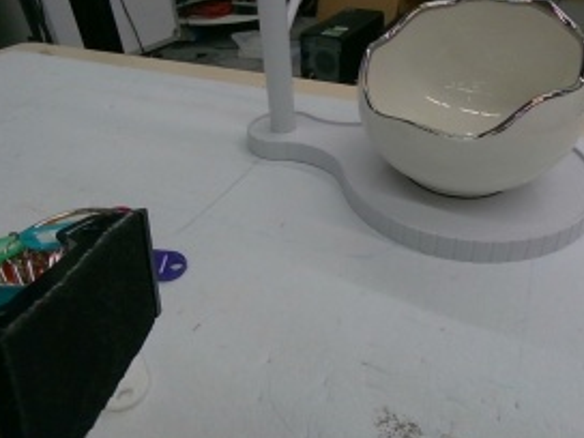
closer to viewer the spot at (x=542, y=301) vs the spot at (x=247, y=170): The spot at (x=542, y=301).
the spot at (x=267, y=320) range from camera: 236 mm.
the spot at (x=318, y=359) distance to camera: 215 mm.
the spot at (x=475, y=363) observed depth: 205 mm.
